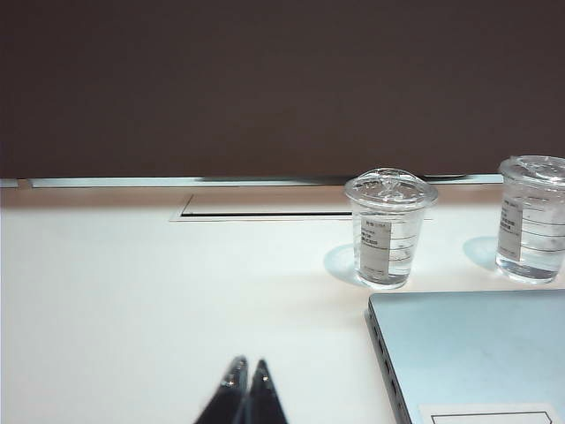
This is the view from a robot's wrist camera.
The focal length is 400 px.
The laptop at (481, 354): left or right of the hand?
right

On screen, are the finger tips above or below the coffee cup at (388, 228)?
below

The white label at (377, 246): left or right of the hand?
right

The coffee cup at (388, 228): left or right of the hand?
right

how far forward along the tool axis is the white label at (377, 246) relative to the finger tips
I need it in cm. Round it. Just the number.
28

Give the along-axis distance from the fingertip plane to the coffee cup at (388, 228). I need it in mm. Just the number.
277

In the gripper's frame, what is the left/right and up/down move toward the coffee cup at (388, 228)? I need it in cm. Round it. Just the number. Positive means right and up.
(10, -13)

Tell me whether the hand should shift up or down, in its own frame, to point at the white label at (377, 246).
down

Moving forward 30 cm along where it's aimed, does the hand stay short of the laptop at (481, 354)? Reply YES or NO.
NO

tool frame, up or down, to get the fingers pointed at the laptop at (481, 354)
down

